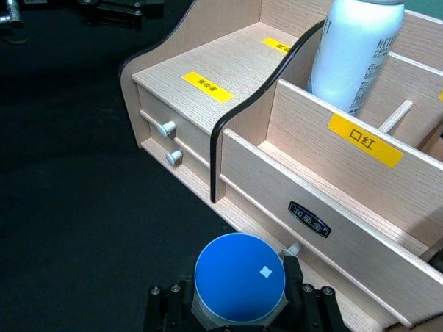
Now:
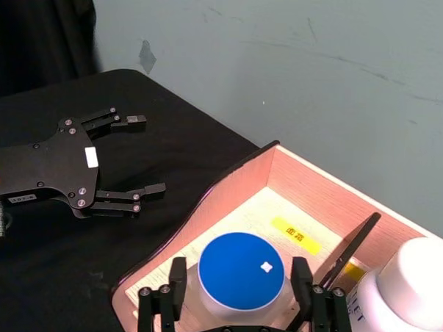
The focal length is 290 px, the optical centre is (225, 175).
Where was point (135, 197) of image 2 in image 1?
[136, 4]
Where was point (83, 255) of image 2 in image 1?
[93, 98]
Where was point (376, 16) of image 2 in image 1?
out of view
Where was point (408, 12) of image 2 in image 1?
out of view
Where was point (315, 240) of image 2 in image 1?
hidden
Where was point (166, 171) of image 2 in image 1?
hidden
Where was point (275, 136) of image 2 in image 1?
hidden
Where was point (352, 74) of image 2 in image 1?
out of view
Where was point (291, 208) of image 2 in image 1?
[282, 34]
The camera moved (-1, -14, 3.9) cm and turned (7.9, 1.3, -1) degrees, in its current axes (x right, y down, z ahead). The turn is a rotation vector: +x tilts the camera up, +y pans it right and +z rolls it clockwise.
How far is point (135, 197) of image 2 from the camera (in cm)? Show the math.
In image 1: (136, 4)
Lens distortion: small
With the camera's turn undone = (136, 4) rotated by (-7.9, -1.3, 1) degrees = (138, 52)
Shift in y = 52 − 197 = -145 px
Pixels from centre = 52 − 175 = -123 px
Depth = (focal length × move down − pixels from centre × move ahead) ÷ shift = (290 × (-14) − (-123) × 3.9) ÷ (-145) = (-4060 − (-479.7)) ÷ (-145) = -3580.3 ÷ (-145) = 24.7 cm
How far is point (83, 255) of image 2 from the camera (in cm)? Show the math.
In image 1: (93, 98)
Lens distortion: small
With the camera's turn undone = (93, 98) rotated by (-7.9, -1.3, 1) degrees = (90, 137)
Shift in y = 137 − 255 = -118 px
Pixels from centre = 137 − 175 = -38 px
Depth = (focal length × move down − pixels from centre × move ahead) ÷ shift = (290 × (-14) − (-38) × 3.9) ÷ (-118) = (-4060 − (-148.2)) ÷ (-118) = -3911.8 ÷ (-118) = 33.2 cm
